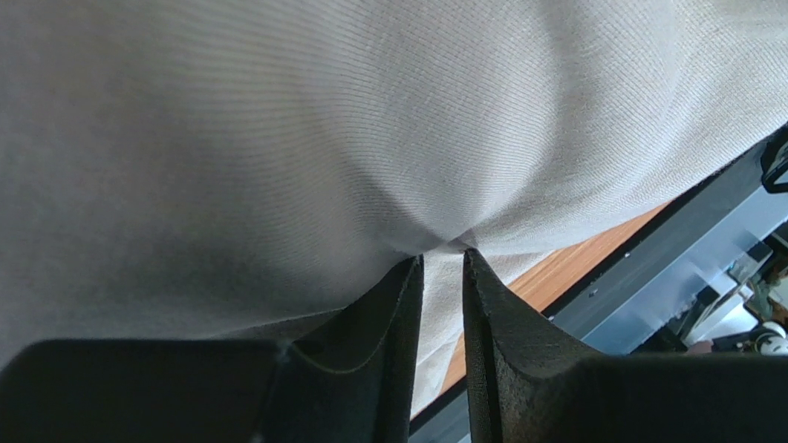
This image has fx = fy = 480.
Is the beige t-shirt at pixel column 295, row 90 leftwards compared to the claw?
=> Yep.
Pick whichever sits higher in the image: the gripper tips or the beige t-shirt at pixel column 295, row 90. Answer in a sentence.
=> In the image, the beige t-shirt at pixel column 295, row 90 appears higher than the gripper tips.
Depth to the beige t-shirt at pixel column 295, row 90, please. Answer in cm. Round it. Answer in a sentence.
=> The camera sees the beige t-shirt at pixel column 295, row 90 at a depth of 9 centimeters.
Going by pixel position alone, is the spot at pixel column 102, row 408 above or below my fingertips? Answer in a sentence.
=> In the shot, the spot at pixel column 102, row 408 is below the fingertips.
